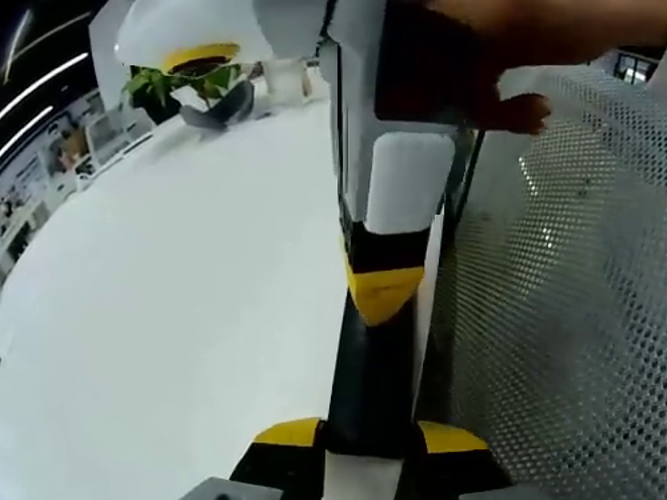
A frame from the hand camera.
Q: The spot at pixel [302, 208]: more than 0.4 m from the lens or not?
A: no
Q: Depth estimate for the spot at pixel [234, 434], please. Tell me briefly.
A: Looks like 0.118 m.
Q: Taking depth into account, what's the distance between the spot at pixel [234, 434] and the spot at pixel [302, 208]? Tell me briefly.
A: approx 0.190 m
